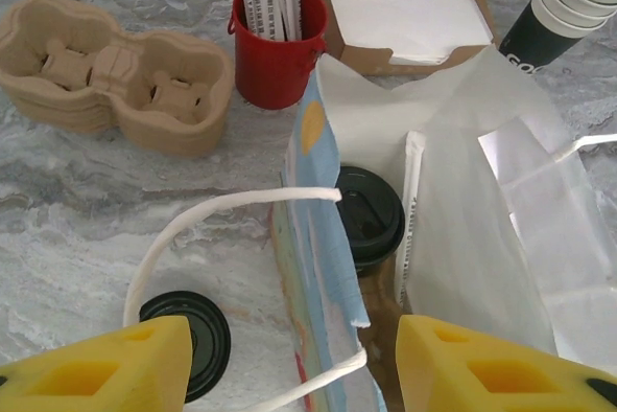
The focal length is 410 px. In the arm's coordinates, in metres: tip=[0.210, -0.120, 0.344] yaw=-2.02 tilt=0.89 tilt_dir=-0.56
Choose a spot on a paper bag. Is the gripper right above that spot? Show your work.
Paper bag: at (488, 272)
Spot straight below the gripper: (249, 365)
Gap right in the picture ≈ 0.150 m
Gap up in the picture ≈ 0.053 m
Picture right, in the arm's axes = (cos(yaw), sin(yaw)) = (cos(-2.02), sin(-2.02)) = (-0.434, -0.901)
Picture up, in the arm's axes = (-sin(yaw), cos(yaw)) = (0.901, -0.434)
Move = gap right * picture right + gap up * picture up = 0.150 * (-0.434, -0.901) + 0.053 * (0.901, -0.434) = (-0.017, -0.158) m
New position = tip + move = (0.210, -0.120) + (-0.017, -0.158) = (0.193, -0.278) m
Length of the move = sqrt((-0.017)^2 + (-0.158)^2) = 0.159 m
Lined up (within 0.02 m)? 0.159 >= 0.02, so no
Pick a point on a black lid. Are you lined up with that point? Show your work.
Black lid: at (370, 206)
Spot straight below the gripper: (249, 365)
Gap right in the picture ≈ 0.089 m
Gap up in the picture ≈ 0.116 m
Picture right, in the arm's axes = (cos(yaw), sin(yaw)) = (cos(-2.02), sin(-2.02)) = (-0.434, -0.901)
Picture up, in the arm's axes = (-sin(yaw), cos(yaw)) = (0.901, -0.434)
Move = gap right * picture right + gap up * picture up = 0.089 * (-0.434, -0.901) + 0.116 * (0.901, -0.434) = (0.066, -0.131) m
New position = tip + move = (0.210, -0.120) + (0.066, -0.131) = (0.276, -0.251) m
Length of the move = sqrt(0.066^2 + (-0.131)^2) = 0.147 m
Lined up (within 0.02 m)? 0.147 >= 0.02, so no
